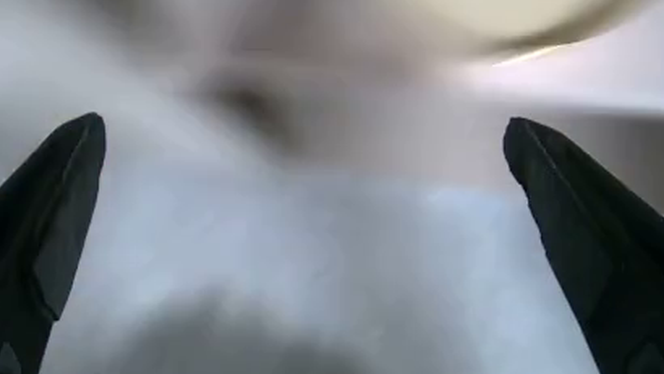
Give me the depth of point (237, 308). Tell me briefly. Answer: 72.9 centimeters.
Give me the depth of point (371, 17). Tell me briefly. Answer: 31.2 centimeters.
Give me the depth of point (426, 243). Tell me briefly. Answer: 68.6 centimeters.
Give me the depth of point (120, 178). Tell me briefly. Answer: 80.7 centimeters.
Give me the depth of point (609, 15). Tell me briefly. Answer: 28.4 centimeters.
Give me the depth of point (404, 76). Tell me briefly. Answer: 30.2 centimeters.
